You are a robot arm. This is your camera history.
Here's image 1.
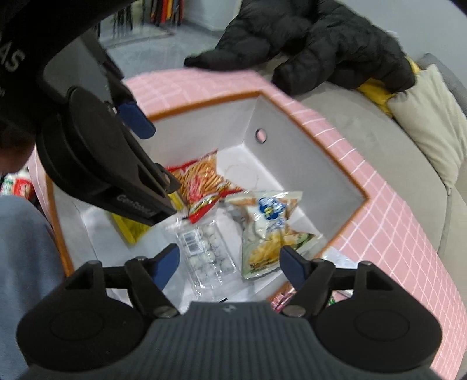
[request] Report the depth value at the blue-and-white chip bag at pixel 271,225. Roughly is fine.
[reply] The scene depth at the blue-and-white chip bag at pixel 271,225 is 0.25 m.
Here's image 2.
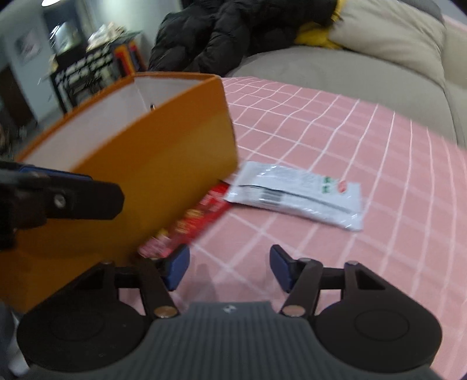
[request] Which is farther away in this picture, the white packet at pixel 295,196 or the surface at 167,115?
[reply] Of the white packet at pixel 295,196 and the surface at 167,115, the camera is farther from the white packet at pixel 295,196.
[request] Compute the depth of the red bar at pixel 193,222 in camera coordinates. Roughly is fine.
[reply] In this image, the depth of the red bar at pixel 193,222 is roughly 0.20 m.
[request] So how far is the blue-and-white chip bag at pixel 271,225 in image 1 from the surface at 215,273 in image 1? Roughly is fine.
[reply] From the blue-and-white chip bag at pixel 271,225 in image 1 to the surface at 215,273 in image 1 it is 0.09 m.
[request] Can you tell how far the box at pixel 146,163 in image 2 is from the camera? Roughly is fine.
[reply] The box at pixel 146,163 in image 2 sits 0.16 m from the camera.
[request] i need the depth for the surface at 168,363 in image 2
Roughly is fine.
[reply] The z-distance from the camera to the surface at 168,363 in image 2 is 0.04 m.
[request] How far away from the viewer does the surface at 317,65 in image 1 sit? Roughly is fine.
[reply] The z-distance from the camera to the surface at 317,65 in image 1 is 0.48 m.
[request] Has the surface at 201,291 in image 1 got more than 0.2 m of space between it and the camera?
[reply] yes
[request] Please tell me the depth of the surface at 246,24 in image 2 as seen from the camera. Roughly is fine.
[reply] The surface at 246,24 in image 2 lies at roughly 0.50 m from the camera.
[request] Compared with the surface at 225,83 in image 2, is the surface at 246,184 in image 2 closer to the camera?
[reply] yes
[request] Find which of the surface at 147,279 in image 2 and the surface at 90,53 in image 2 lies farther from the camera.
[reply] Comparing the surface at 147,279 in image 2 with the surface at 90,53 in image 2, the object at greater depth is the surface at 90,53 in image 2.
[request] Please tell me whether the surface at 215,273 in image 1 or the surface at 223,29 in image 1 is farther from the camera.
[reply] Between the surface at 215,273 in image 1 and the surface at 223,29 in image 1, the one lying at greater depth is the surface at 223,29 in image 1.
